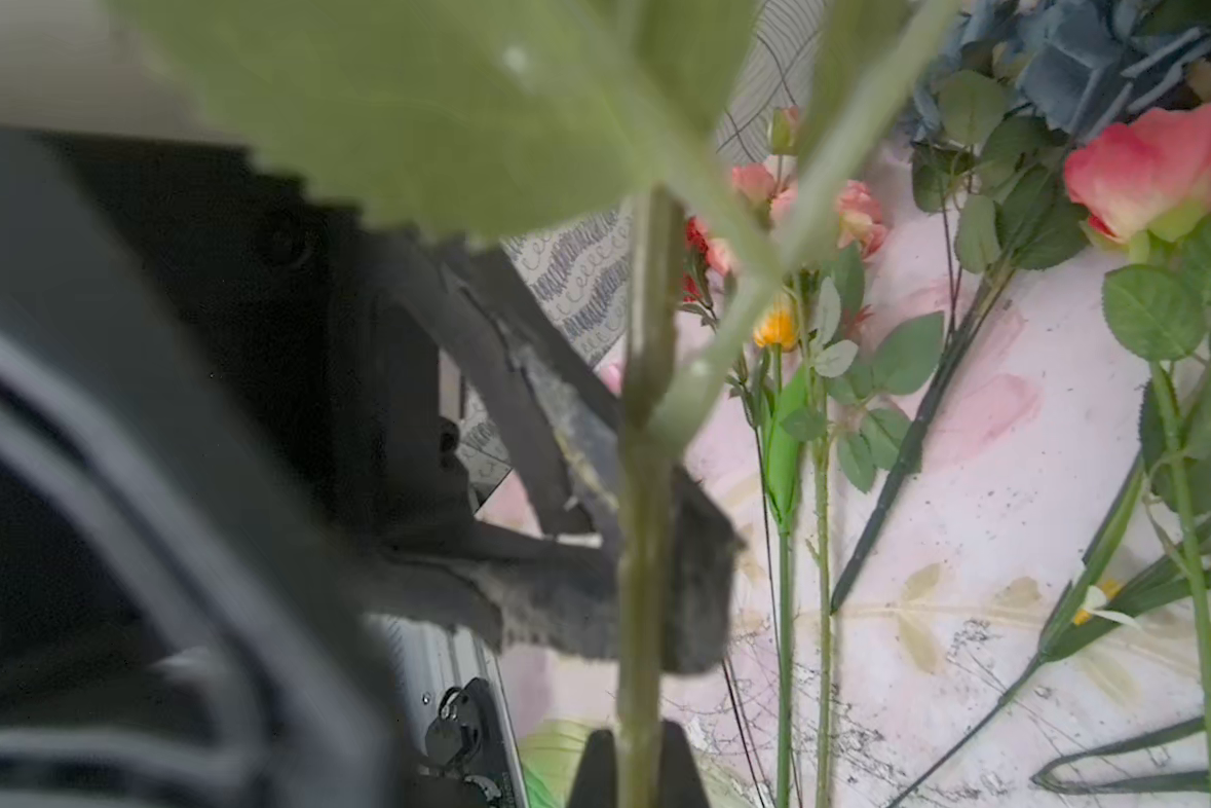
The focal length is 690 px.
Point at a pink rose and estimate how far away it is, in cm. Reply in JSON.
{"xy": [1175, 171], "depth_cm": 29.5}
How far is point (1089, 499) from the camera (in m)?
0.32
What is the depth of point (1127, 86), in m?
0.34
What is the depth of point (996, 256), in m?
0.37
